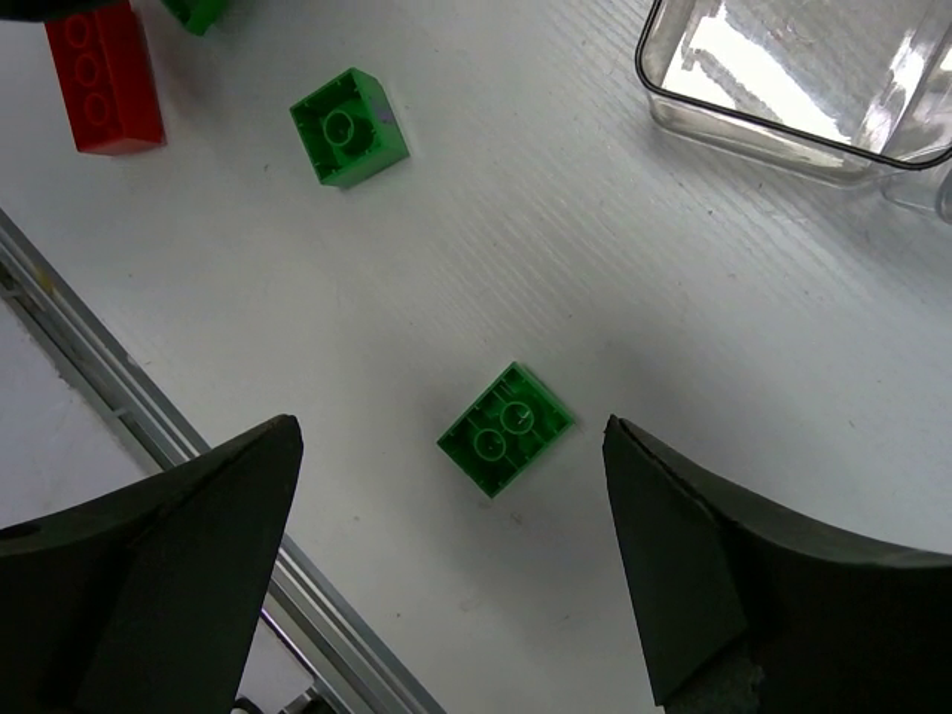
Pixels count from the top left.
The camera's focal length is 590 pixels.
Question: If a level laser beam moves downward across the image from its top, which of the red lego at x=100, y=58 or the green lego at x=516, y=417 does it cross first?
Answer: the red lego

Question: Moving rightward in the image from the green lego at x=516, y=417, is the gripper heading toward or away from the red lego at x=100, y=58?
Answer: away from

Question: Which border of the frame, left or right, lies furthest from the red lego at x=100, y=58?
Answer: right

